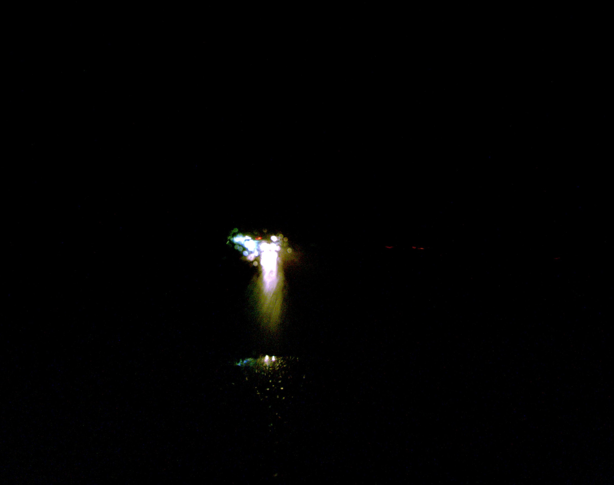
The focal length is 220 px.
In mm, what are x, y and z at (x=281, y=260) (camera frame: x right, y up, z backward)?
(-2428, -1366, -19513)

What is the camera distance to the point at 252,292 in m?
7.64

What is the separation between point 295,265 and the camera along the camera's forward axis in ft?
50.1

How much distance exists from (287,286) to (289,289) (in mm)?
605

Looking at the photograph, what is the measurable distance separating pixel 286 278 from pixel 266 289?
222cm

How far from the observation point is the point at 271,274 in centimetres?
1134

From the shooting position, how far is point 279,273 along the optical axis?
12049mm

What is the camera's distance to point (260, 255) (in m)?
25.1

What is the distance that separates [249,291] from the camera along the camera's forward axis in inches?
306

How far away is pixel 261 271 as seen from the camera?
12.8m

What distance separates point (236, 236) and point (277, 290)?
26166 mm

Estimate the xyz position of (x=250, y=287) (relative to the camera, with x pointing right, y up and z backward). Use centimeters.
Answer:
(-227, -166, -844)

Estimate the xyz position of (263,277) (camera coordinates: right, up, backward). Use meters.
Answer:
(-2.19, -1.60, -10.61)

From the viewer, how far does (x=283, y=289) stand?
7.76 m

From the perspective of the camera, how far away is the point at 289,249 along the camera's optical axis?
115 feet

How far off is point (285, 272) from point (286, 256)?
11229 mm
